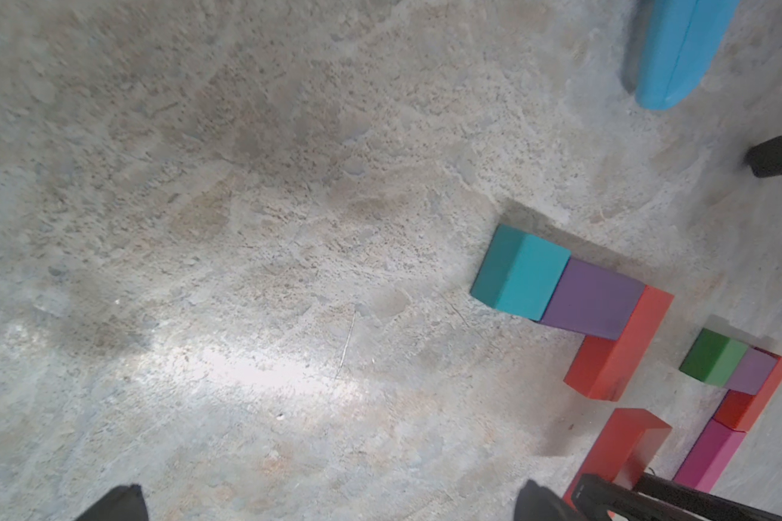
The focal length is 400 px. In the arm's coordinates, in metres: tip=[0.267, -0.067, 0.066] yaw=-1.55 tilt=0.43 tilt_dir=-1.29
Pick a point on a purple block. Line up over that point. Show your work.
Purple block: pixel (596, 294)
Spot straight below the gripper: (271, 371)
Offset right in the picture ≈ 0.141 m
Offset up in the picture ≈ 0.009 m
Picture right, in the arm's axes = (cos(yaw), sin(yaw)) = (cos(-1.55), sin(-1.55)) = (0.021, -1.000)
Picture up, in the arm's axes = (-sin(yaw), cos(yaw)) = (1.000, 0.021)
Move = offset right × picture right + offset up × picture up = 0.141 × (0.021, -1.000) + 0.009 × (1.000, 0.021) = (0.012, -0.141) m
New position = tip + move = (0.267, -0.067) + (0.012, -0.141) = (0.279, -0.208) m
Distance to move = √(0.012² + (-0.141)²) = 0.142 m
Lined up before the move (within 0.02 m)? 0.142 ≥ 0.02, so no
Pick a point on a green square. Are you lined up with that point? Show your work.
Green square: pixel (715, 354)
Spot straight below the gripper: (271, 371)
Offset right in the picture ≈ 0.272 m
Offset up in the picture ≈ -0.052 m (measured in the arm's xy plane; from this camera angle, the point appears above the landing spot)
Picture right, in the arm's axes = (cos(yaw), sin(yaw)) = (cos(-1.55), sin(-1.55)) = (0.021, -1.000)
Picture up, in the arm's axes = (-sin(yaw), cos(yaw)) = (1.000, 0.021)
Move = offset right × picture right + offset up × picture up = 0.272 × (0.021, -1.000) + (-0.052) × (1.000, 0.021) = (-0.046, -0.273) m
New position = tip + move = (0.267, -0.067) + (-0.046, -0.273) = (0.221, -0.340) m
Distance to move = √((-0.046)² + (-0.273)²) = 0.277 m
Lined up (within 0.02 m)? 0.277 ≥ 0.02, so no
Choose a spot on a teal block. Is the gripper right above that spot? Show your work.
Teal block: pixel (524, 262)
Spot straight below the gripper: (271, 371)
Offset right in the picture ≈ 0.096 m
Offset up in the picture ≈ 0.029 m
Picture right, in the arm's axes = (cos(yaw), sin(yaw)) = (cos(-1.55), sin(-1.55)) = (0.021, -1.000)
Picture up, in the arm's axes = (-sin(yaw), cos(yaw)) = (1.000, 0.021)
Move = offset right × picture right + offset up × picture up = 0.096 × (0.021, -1.000) + 0.029 × (1.000, 0.021) = (0.031, -0.095) m
New position = tip + move = (0.267, -0.067) + (0.031, -0.095) = (0.298, -0.162) m
Distance to move = √(0.031² + (-0.095)²) = 0.100 m
Lined up (within 0.02 m)? 0.100 ≥ 0.02, so no
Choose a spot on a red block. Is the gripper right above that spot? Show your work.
Red block: pixel (604, 364)
Spot straight below the gripper: (271, 371)
Offset right in the picture ≈ 0.163 m
Offset up in the picture ≈ -0.030 m
Picture right, in the arm's axes = (cos(yaw), sin(yaw)) = (cos(-1.55), sin(-1.55)) = (0.021, -1.000)
Picture up, in the arm's axes = (-sin(yaw), cos(yaw)) = (1.000, 0.021)
Move = offset right × picture right + offset up × picture up = 0.163 × (0.021, -1.000) + (-0.030) × (1.000, 0.021) = (-0.027, -0.164) m
New position = tip + move = (0.267, -0.067) + (-0.027, -0.164) = (0.240, -0.231) m
Distance to move = √((-0.027)² + (-0.164)²) = 0.166 m
Lined up (within 0.02 m)? 0.166 ≥ 0.02, so no
